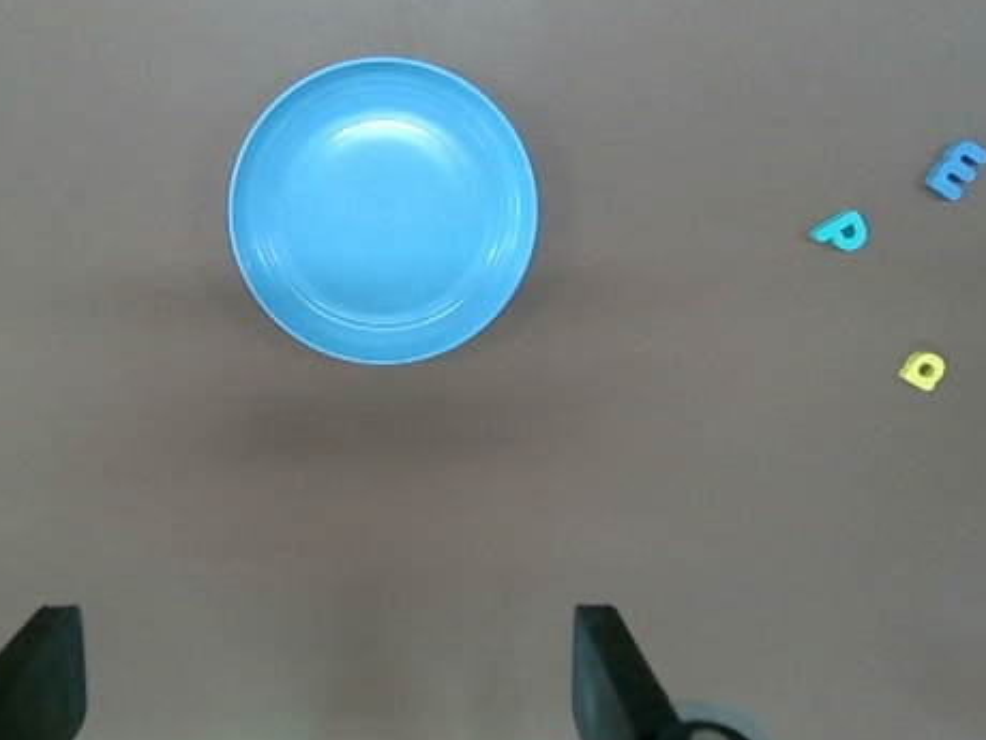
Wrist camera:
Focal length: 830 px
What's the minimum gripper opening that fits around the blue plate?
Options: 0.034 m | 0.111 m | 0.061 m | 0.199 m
0.199 m
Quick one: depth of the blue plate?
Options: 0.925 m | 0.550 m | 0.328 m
0.550 m
